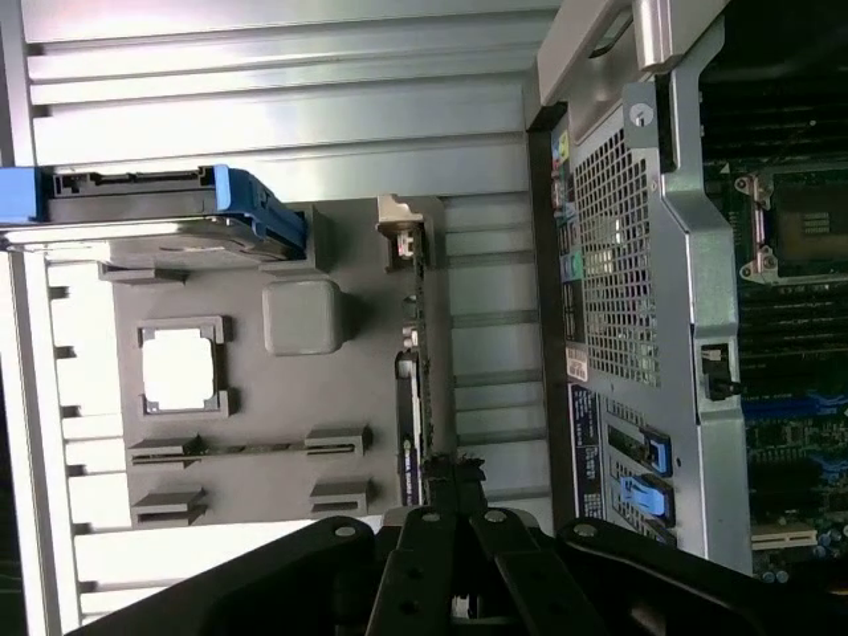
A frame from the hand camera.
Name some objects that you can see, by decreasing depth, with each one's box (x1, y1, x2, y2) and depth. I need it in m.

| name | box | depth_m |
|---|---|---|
| green computer motherboard | [706, 162, 848, 591] | 0.329 |
| silver computer case | [529, 0, 751, 572] | 0.202 |
| gray square block | [262, 280, 344, 356] | 0.200 |

